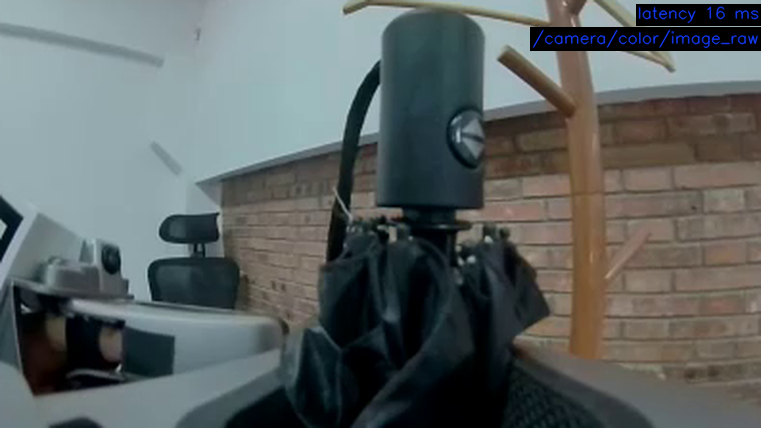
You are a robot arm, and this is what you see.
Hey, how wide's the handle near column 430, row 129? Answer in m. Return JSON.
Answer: {"result_m": 0.036}
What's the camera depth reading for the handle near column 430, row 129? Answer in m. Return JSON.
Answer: {"result_m": 0.093}
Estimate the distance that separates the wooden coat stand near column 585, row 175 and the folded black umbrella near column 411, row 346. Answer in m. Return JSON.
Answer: {"result_m": 0.246}
